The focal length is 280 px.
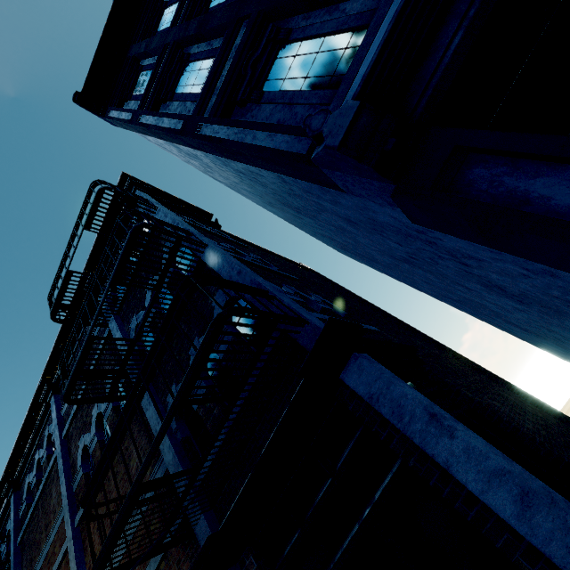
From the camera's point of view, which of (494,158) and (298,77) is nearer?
(494,158)

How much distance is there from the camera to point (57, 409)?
341 inches

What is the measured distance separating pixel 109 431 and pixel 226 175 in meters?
6.78

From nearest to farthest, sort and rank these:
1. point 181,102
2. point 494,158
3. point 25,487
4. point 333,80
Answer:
point 494,158, point 333,80, point 181,102, point 25,487

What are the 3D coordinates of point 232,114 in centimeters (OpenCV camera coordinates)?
(-74, -238, 397)

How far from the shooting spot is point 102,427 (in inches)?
275

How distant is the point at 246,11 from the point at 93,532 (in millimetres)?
9745

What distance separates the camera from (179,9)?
5922mm

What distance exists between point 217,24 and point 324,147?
4.22 metres

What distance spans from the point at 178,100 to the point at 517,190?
18.8 feet

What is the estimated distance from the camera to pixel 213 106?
3.97m

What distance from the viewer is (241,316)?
2.64 m

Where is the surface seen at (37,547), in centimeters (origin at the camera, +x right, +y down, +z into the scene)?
(-665, 706, 767)

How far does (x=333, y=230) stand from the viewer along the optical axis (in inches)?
296

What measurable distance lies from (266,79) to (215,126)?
34.7 inches

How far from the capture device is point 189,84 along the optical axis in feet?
17.1

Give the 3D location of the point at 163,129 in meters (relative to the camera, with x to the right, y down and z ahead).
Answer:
(-2.14, -2.74, 5.02)

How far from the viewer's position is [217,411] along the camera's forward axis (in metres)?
4.25

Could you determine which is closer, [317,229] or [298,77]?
[298,77]

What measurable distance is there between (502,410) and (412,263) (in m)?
3.07

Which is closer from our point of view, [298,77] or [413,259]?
[298,77]

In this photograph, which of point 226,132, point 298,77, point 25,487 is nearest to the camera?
point 298,77

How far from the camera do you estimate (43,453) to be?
29.1ft
